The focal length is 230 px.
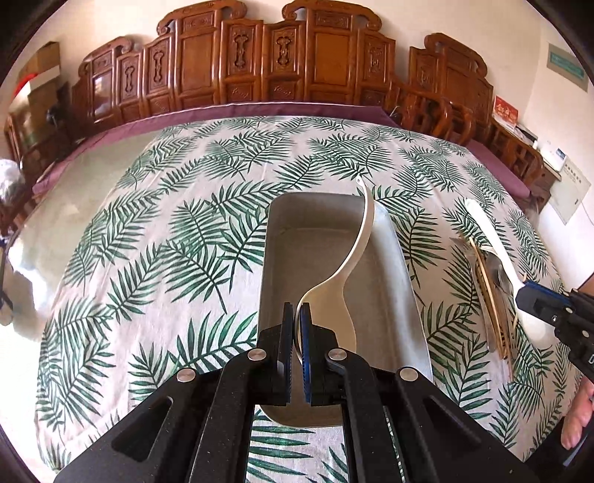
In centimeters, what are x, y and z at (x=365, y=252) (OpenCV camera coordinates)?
(7.9, -0.1, 25.2)

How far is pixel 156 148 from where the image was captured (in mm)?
418

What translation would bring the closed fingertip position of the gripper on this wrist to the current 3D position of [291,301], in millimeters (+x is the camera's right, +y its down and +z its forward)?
(-5, 12, 85)

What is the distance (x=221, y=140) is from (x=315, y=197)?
0.317 meters

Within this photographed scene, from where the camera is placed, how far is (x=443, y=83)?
85.8 cm

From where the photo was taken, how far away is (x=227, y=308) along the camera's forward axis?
208 mm

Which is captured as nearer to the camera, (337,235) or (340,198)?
(340,198)

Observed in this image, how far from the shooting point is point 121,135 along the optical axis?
794 mm

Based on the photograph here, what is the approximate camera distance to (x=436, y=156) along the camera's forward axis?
464mm

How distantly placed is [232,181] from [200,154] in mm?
135

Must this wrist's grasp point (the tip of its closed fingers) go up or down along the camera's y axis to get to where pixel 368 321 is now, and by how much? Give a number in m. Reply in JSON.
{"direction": "down", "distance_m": 0.031}

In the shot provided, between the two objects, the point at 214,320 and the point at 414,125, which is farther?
the point at 414,125

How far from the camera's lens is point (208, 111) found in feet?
2.877

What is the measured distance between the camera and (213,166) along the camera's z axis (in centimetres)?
35.9

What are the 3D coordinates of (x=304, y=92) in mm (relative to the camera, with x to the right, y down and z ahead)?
(41, -827, 967)

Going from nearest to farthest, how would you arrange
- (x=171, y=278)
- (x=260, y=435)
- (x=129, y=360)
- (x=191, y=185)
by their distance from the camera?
(x=260, y=435)
(x=129, y=360)
(x=171, y=278)
(x=191, y=185)

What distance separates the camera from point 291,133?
1.476ft

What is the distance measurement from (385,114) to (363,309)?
1107 mm

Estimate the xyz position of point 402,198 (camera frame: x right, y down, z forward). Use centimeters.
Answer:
(16.9, -8.8, 33.1)

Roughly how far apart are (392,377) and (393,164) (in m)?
0.427

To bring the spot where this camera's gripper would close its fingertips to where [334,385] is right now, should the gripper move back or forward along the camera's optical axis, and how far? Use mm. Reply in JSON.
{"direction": "back", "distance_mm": 62}

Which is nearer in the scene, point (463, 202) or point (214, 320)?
point (214, 320)

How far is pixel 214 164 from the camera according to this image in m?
0.364

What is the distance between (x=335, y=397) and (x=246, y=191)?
0.982ft

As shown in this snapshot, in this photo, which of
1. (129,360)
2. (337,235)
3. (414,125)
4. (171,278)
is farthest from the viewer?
(414,125)

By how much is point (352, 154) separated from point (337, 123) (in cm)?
18.2

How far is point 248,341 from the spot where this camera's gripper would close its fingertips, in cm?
8.4
